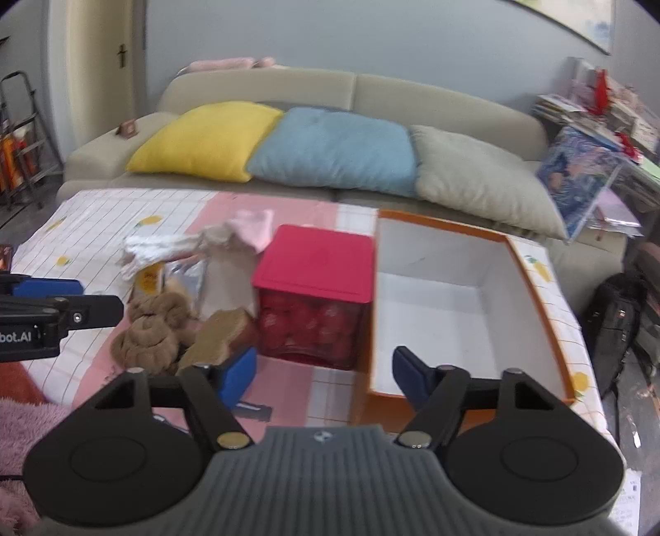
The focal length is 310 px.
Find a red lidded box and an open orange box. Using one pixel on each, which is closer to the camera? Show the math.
Red lidded box: pixel (313, 267), depth ≈ 32.2 cm
Open orange box: pixel (549, 329), depth ≈ 28.1 cm
Depths: 28.1 < 32.2
Closer to the camera: open orange box
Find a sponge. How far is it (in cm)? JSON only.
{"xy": [222, 334], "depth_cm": 31.7}
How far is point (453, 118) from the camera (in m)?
1.156
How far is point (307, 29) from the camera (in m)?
1.140
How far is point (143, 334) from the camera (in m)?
0.301
